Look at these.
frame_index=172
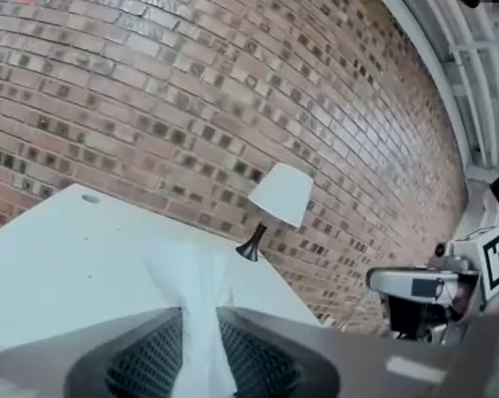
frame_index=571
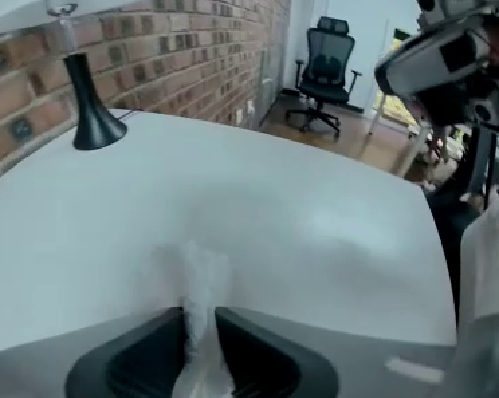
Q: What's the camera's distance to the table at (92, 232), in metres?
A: It's 0.146 m away.
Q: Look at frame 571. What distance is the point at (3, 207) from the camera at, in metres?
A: The depth is 0.134 m.
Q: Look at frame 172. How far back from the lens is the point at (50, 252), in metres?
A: The camera is 0.234 m from the point at (50, 252).
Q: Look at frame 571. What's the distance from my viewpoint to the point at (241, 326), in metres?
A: I'd say 0.083 m.
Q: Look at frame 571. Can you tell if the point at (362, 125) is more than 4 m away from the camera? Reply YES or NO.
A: NO
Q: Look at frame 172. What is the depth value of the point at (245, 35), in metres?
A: The camera is 0.658 m from the point at (245, 35).
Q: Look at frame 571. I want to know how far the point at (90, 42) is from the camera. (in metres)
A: It's roughly 0.256 m from the lens.
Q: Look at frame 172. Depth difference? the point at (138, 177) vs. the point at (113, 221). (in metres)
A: The point at (138, 177) is 0.171 m farther back.
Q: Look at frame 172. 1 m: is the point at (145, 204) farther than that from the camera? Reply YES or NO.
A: NO
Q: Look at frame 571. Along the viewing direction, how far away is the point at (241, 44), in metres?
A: I'd say 0.988 m.
